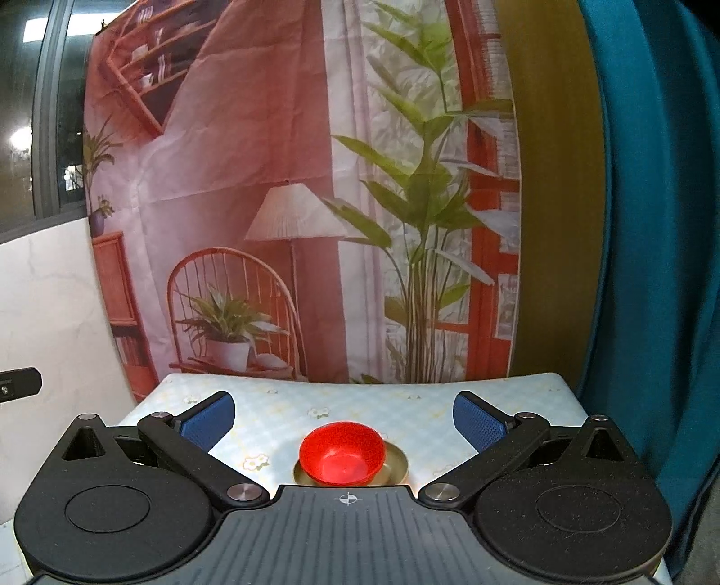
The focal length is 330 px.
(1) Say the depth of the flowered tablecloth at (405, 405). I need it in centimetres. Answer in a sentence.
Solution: As far as I can tell, the flowered tablecloth at (405, 405) is 66.0 cm from the camera.
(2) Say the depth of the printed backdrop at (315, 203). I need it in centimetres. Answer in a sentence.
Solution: As far as I can tell, the printed backdrop at (315, 203) is 70.8 cm from the camera.
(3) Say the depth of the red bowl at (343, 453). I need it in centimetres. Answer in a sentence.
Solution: As far as I can tell, the red bowl at (343, 453) is 49.9 cm from the camera.
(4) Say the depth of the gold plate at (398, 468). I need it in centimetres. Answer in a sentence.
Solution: As far as I can tell, the gold plate at (398, 468) is 45.8 cm from the camera.
